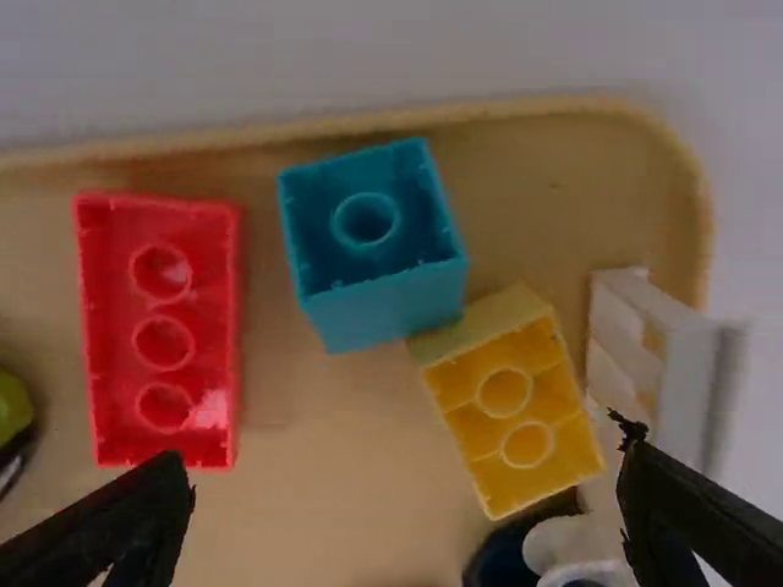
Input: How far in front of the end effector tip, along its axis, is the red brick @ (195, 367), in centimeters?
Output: 2.5 cm
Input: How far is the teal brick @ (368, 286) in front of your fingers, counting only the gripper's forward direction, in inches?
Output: 0.5 in
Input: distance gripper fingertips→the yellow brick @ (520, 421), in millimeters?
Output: 34 mm
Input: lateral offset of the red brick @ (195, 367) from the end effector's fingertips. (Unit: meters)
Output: Left 0.050 m
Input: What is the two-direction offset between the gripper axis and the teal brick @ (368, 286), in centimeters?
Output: Left 0.7 cm and up 3.4 cm
